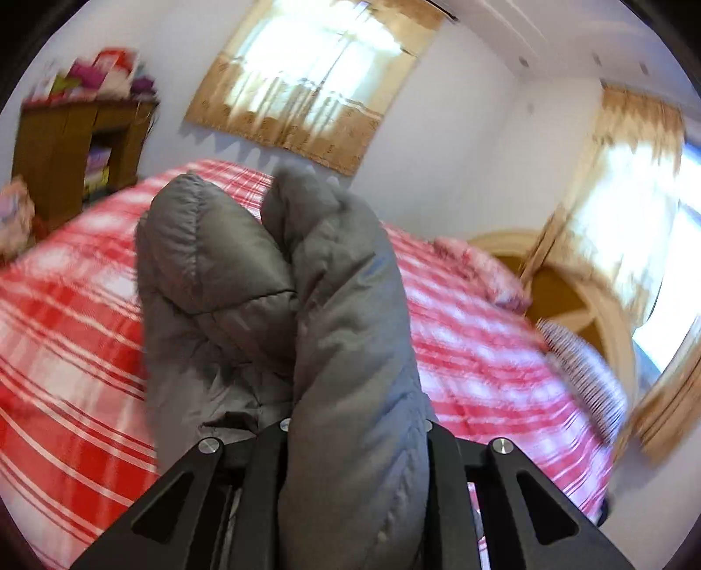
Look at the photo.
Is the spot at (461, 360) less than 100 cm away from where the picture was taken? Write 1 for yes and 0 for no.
1
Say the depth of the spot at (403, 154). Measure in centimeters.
205.0 cm
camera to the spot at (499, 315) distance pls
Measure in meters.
1.069 m
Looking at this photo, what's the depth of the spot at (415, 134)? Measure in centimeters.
195.3 cm
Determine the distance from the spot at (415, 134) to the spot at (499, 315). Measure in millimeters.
1741 mm
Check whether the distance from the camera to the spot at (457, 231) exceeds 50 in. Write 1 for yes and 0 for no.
1
